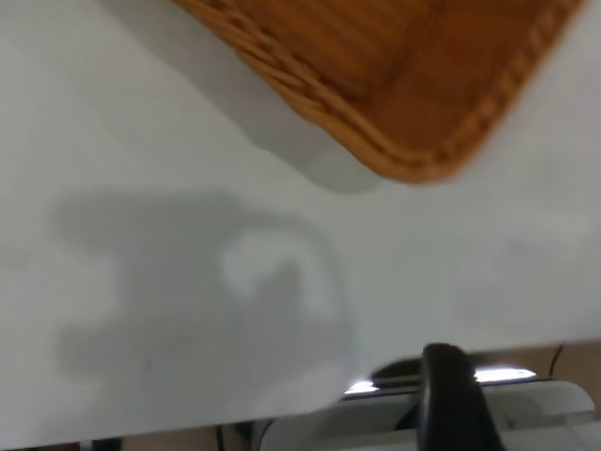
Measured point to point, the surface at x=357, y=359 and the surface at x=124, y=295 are 0.137 meters apart.
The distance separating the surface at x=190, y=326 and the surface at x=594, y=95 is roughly 0.282 meters.
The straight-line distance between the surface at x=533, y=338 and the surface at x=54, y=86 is 0.312 meters.
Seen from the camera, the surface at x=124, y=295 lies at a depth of 0.356 meters.
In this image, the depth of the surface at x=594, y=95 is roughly 0.407 meters.
